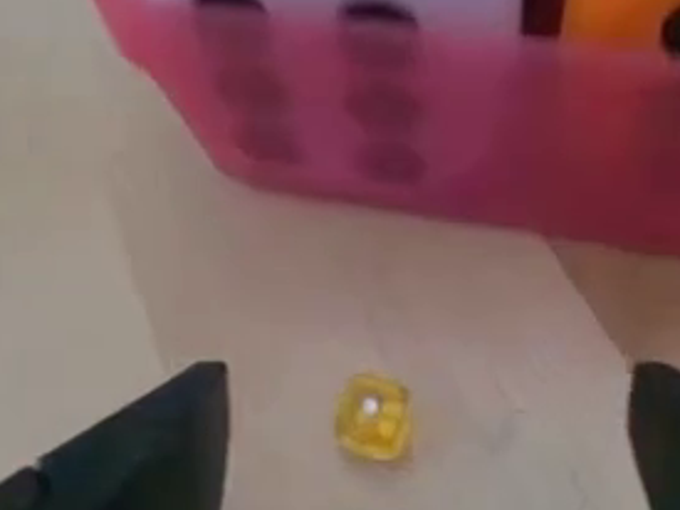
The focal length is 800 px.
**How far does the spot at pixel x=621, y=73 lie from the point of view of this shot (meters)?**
0.135

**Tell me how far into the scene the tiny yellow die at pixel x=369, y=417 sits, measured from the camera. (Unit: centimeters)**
16.8

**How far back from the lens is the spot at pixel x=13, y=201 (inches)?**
8.7

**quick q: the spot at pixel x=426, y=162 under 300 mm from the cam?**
yep

